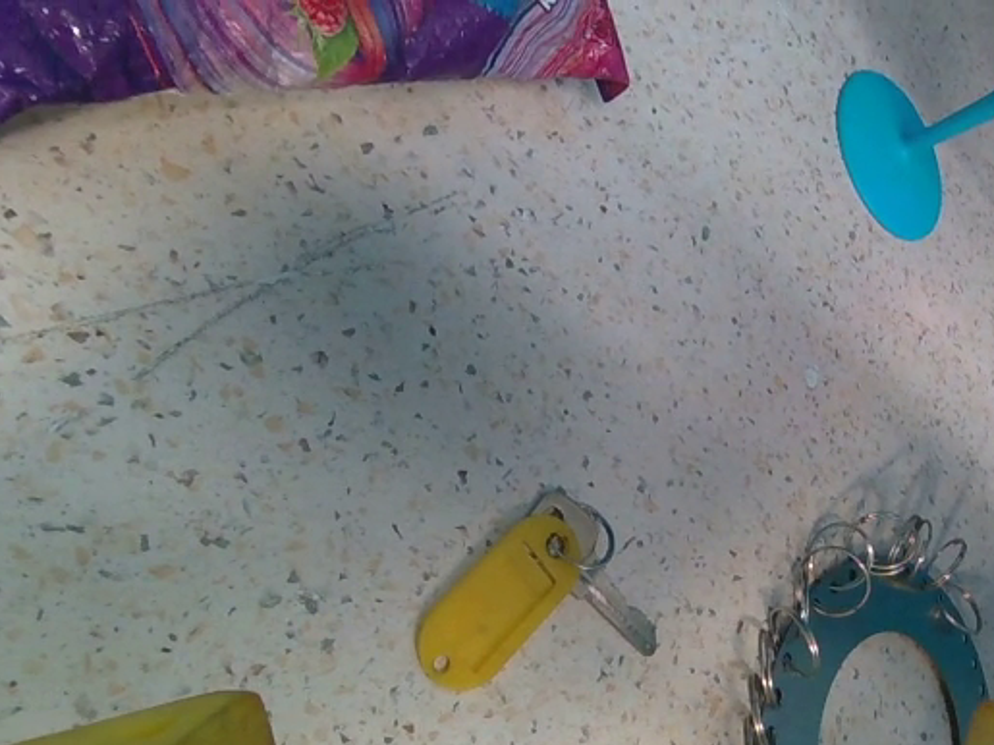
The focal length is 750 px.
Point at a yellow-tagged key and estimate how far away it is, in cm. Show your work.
Pixel: (514, 587)
Opposite edges: (428, 676), (572, 532)
Apparent span = sqrt((572 - 428)^2 + (676 - 532)^2) = 204 px
Actual span: about 4.8 cm
Distance from the camera = focal length * actual span / apparent span = 750 * 4.8 / 204 = 17.6 cm
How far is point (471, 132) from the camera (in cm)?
19.4
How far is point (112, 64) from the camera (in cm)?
12.8
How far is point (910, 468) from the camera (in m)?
0.29
